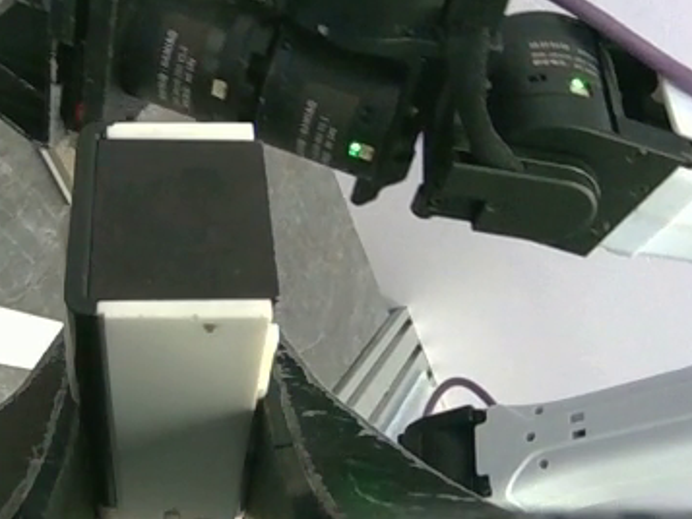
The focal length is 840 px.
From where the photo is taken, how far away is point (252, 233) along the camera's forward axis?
96 mm

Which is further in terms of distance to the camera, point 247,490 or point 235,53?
point 235,53

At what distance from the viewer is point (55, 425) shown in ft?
0.300

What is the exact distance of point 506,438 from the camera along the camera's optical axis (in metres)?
0.543

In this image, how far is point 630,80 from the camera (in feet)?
1.068

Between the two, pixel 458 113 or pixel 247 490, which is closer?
pixel 247 490

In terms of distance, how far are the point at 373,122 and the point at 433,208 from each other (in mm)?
37

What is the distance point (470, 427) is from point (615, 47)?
29.8 centimetres

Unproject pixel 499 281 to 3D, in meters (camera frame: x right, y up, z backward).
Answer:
(0.143, -0.021, -0.859)

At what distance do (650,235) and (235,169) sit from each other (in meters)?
0.266

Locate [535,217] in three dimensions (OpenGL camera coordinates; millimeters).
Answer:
(63, 15, -305)

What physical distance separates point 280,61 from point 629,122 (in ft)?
0.396

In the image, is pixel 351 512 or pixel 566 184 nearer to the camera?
pixel 351 512

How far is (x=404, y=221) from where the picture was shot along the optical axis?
85.9 centimetres

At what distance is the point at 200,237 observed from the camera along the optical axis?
0.094 m

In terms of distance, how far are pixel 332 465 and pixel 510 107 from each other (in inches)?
9.13

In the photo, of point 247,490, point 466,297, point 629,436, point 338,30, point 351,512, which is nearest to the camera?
point 351,512

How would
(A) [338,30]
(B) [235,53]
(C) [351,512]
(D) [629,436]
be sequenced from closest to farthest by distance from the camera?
(C) [351,512] < (A) [338,30] < (B) [235,53] < (D) [629,436]

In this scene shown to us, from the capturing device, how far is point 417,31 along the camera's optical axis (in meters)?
0.277

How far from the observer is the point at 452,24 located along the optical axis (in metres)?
0.279

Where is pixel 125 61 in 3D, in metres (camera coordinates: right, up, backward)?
(-0.083, 0.075, -0.303)

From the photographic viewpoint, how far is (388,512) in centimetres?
7.3

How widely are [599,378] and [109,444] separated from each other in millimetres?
807
